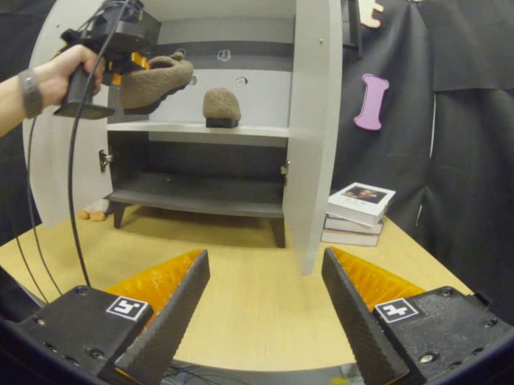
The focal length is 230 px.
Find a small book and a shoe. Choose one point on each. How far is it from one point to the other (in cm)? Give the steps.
Small book: pixel (332, 237), depth ≈ 60.5 cm
Shoe: pixel (221, 112), depth ≈ 42.3 cm
Difference across the image ≈ 44.6 cm
Depth difference = 60.5 − 42.3 = 18.2 cm
Total distance = √(difference across the image² + depth difference²) = √(44.6² + 18.2²) = 48.2 cm
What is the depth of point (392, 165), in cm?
101.9
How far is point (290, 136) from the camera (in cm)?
47.4
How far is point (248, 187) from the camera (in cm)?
64.3
